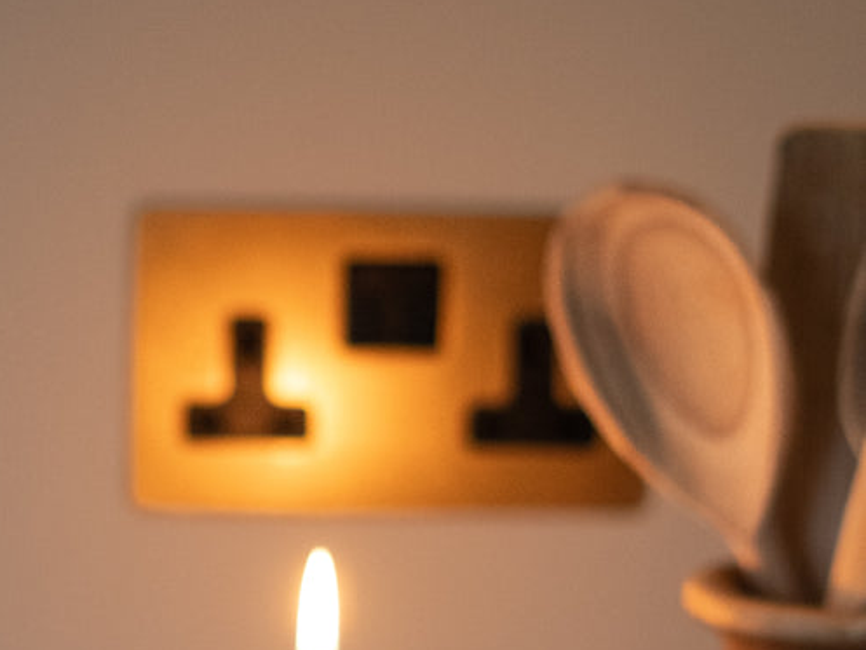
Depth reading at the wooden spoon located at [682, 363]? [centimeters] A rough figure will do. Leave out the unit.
85
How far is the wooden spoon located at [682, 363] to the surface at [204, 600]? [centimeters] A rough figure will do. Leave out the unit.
17
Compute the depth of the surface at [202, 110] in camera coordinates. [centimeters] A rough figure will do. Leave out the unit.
95
